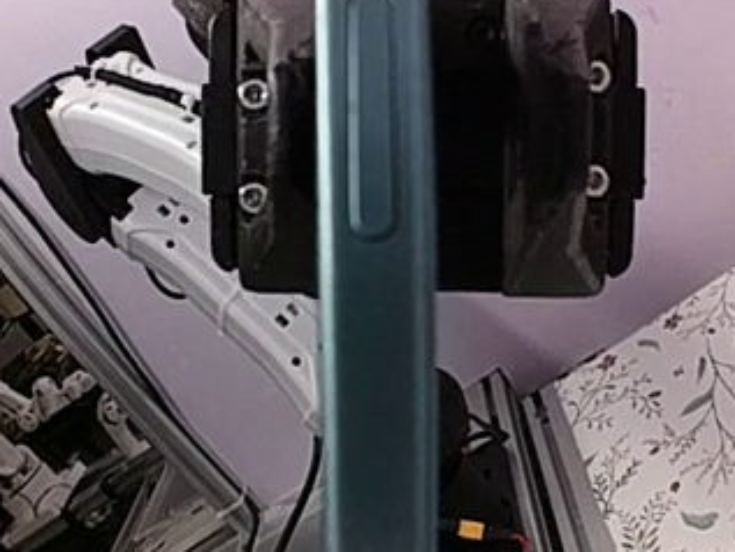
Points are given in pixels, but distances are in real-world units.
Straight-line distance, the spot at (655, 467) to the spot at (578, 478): 6.2 cm.
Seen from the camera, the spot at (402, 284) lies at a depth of 6.2 cm.
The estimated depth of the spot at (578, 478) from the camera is 52.6 cm.
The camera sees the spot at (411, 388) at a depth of 6.2 cm.
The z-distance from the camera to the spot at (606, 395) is 58.7 cm.
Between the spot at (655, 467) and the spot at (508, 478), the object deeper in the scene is the spot at (508, 478).
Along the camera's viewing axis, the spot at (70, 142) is 43.3 cm out.
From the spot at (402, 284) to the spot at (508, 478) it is 54.7 cm.
